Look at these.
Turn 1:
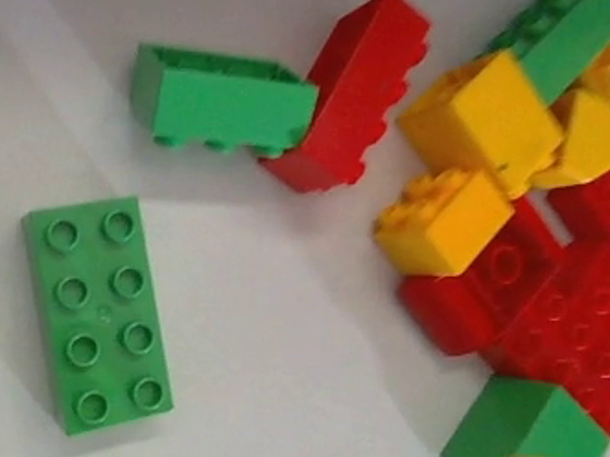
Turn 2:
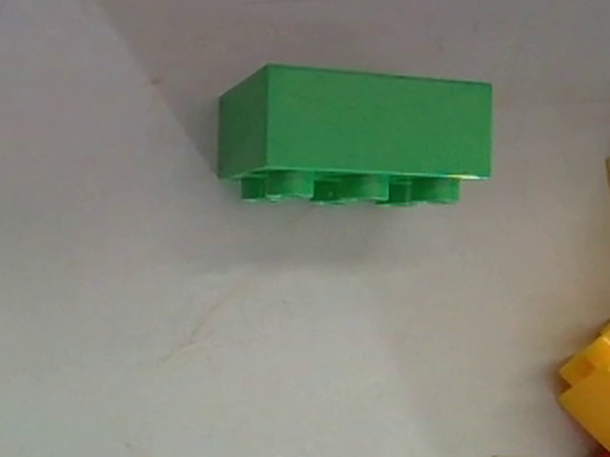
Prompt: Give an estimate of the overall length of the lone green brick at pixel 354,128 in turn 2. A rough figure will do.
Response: Around 6 cm long.

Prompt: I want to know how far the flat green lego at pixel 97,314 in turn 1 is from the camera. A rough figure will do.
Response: 20 cm.

